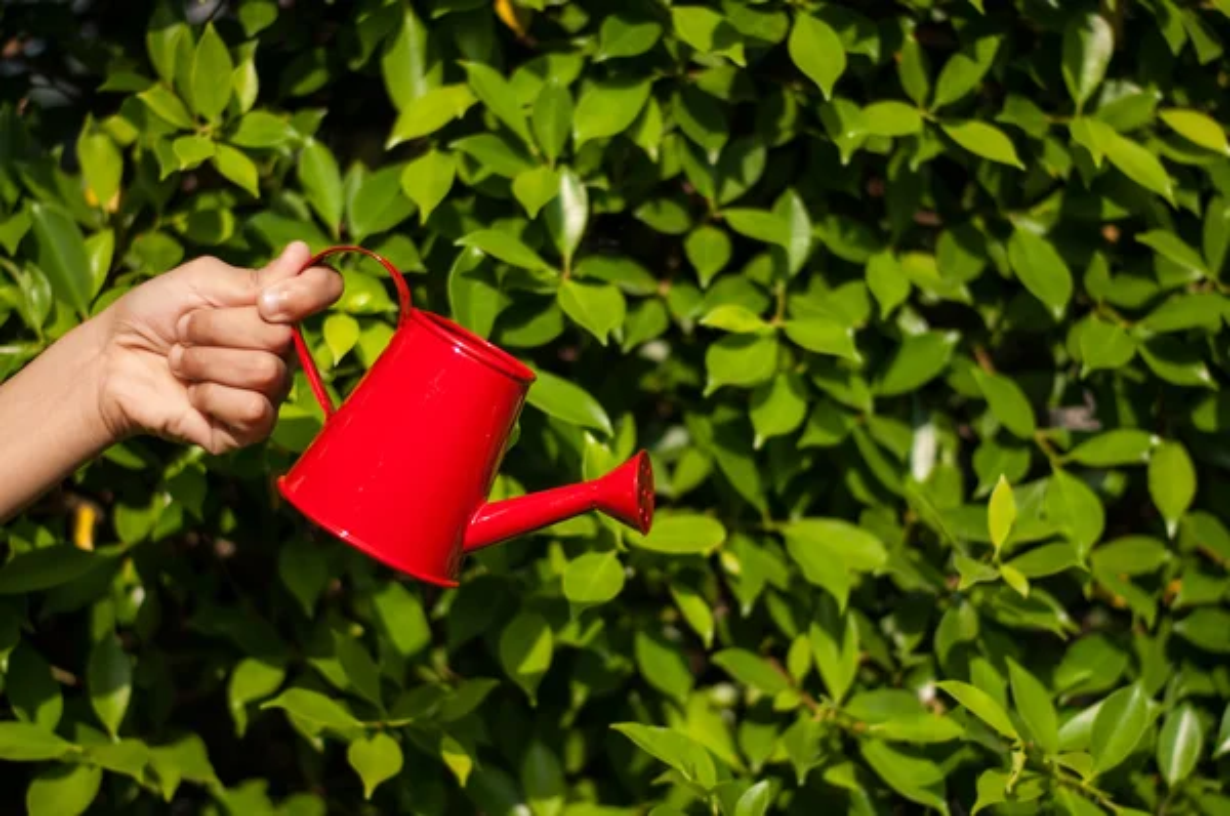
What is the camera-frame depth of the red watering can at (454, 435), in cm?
137.9
